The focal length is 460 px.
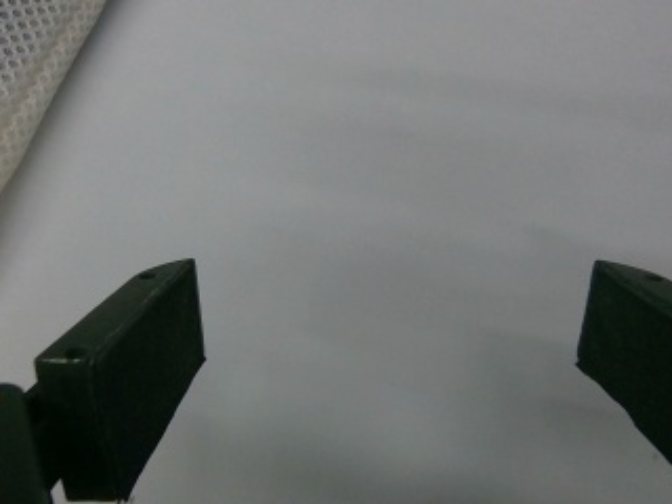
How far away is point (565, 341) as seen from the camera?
120mm

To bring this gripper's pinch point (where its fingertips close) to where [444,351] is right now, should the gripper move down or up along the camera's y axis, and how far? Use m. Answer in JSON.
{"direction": "down", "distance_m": 0.020}

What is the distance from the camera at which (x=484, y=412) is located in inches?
4.52

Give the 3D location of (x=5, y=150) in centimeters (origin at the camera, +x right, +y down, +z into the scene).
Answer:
(-10.7, -3.3, 15.0)

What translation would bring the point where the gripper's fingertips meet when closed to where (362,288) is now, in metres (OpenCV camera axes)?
(-0.005, 0.004, 0.018)

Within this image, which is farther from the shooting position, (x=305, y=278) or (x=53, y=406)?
(x=305, y=278)

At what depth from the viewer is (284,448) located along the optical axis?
11.6 centimetres

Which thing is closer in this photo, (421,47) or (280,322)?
(280,322)

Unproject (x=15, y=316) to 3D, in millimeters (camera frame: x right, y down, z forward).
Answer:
(-94, 19, 136)

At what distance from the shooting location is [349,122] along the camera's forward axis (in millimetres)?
153

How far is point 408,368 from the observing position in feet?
0.396

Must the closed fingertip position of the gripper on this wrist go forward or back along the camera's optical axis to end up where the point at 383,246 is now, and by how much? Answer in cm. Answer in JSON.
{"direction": "forward", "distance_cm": 2.2}

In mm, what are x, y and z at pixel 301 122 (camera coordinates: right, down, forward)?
(-11, -44, 154)

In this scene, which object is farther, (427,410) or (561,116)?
(561,116)

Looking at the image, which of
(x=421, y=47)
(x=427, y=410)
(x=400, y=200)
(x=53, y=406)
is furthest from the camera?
(x=421, y=47)

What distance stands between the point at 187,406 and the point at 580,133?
144 millimetres

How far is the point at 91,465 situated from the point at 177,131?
11.8 centimetres

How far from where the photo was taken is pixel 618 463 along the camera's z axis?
0.108m

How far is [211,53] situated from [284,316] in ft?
0.345

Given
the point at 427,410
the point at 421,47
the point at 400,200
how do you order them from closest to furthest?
the point at 427,410 < the point at 400,200 < the point at 421,47

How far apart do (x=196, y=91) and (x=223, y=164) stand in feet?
0.112

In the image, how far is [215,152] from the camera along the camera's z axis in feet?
0.501

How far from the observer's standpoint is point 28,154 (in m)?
0.159

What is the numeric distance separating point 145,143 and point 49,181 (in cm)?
3.4

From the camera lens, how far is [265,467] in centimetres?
11.4

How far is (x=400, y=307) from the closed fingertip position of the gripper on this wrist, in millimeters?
18

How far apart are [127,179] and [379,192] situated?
83 mm
